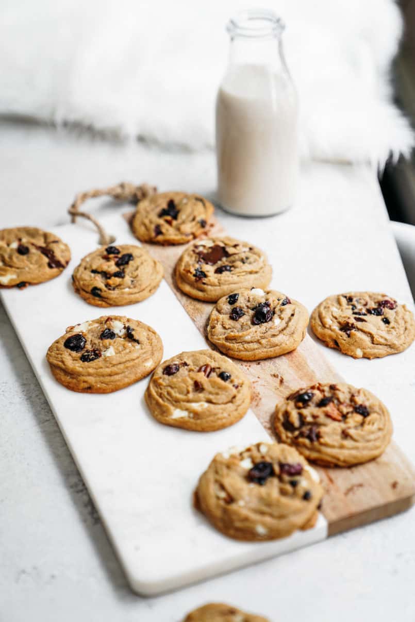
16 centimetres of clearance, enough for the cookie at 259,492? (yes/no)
Yes.
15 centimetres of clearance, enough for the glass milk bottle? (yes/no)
Yes.
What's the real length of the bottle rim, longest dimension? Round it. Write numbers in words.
Five centimetres.
